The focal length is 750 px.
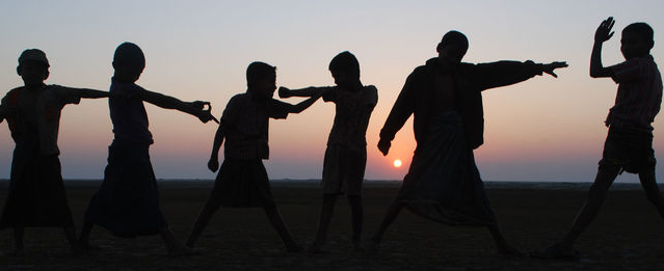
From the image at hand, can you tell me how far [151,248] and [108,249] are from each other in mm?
384

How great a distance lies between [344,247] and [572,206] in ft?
47.1

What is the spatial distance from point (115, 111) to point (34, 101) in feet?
2.43

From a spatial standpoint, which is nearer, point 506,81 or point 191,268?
point 191,268

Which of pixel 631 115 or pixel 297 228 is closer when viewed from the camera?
pixel 631 115

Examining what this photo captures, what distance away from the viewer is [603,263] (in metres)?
5.96

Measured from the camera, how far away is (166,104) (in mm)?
6232

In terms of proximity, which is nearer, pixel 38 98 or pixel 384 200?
pixel 38 98

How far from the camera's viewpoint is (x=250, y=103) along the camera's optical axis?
22.6 ft

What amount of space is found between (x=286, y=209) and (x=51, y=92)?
11.1 m

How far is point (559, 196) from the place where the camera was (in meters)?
29.7

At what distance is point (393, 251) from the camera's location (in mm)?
6852

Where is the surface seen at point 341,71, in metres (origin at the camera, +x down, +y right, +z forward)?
(-0.60, 0.09, 7.02)

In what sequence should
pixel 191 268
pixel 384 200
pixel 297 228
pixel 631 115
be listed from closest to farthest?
pixel 191 268 → pixel 631 115 → pixel 297 228 → pixel 384 200

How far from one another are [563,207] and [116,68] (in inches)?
607

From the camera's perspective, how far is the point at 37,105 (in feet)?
21.0

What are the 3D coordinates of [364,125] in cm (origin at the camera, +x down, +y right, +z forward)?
(-10, 30, 702)

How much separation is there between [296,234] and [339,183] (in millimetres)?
2621

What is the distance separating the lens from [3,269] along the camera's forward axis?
17.4 ft

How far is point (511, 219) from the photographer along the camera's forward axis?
13.3 meters

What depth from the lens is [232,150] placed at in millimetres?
6842

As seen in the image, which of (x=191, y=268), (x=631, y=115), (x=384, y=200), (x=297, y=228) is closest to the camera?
(x=191, y=268)

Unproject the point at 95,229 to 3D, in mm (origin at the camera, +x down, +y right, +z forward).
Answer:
(1235, -3095, 9849)
